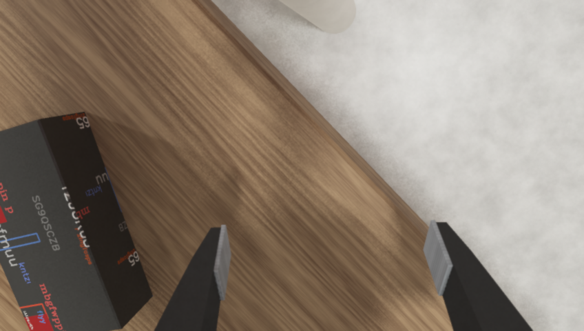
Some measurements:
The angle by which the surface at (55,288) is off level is 0 deg.
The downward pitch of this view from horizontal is 72 deg.
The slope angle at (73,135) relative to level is 90 deg.
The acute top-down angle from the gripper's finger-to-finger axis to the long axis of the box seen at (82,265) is 76 deg.
